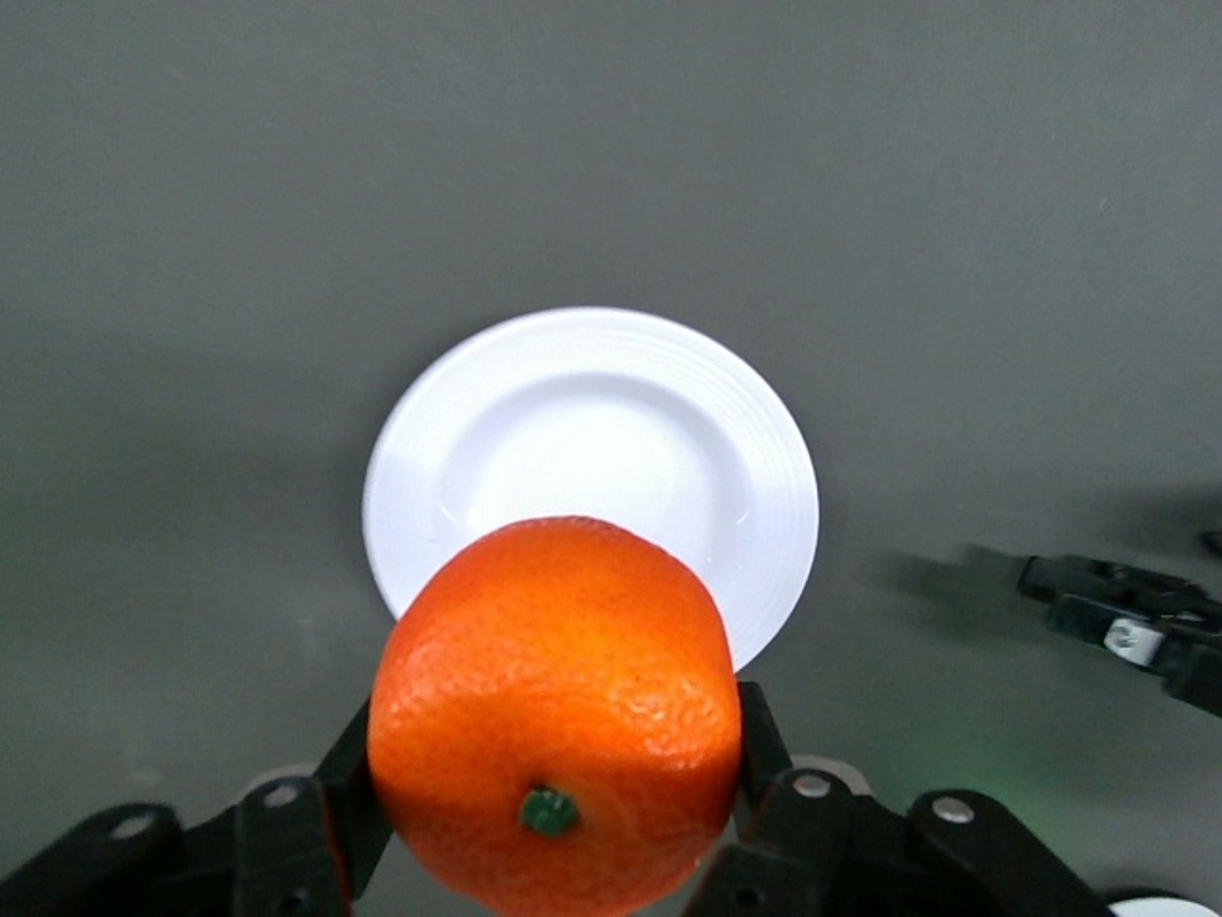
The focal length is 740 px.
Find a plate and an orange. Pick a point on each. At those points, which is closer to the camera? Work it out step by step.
Plate: at (617, 415), depth ≈ 36.3 cm
Orange: at (554, 707), depth ≈ 10.9 cm
Depths: 10.9 < 36.3
Closer to the camera: orange
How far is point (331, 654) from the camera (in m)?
0.418
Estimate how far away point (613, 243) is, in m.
0.347
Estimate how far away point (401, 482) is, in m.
0.352
